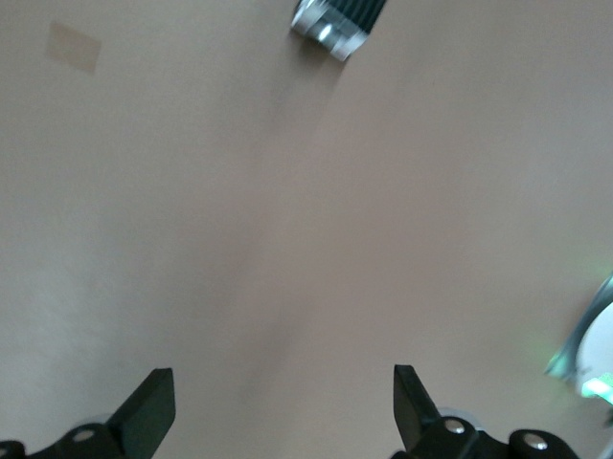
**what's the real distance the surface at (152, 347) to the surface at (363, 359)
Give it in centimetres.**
Somewhere around 21.8 centimetres.

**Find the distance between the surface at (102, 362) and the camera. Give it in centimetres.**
It's roughly 31.9 centimetres from the lens.

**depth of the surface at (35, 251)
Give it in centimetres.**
I'd say 27.9 centimetres.

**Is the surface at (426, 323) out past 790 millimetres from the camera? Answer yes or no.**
no

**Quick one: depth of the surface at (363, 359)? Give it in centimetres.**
41.0 centimetres from the camera.

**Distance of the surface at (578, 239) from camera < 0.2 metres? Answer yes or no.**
no

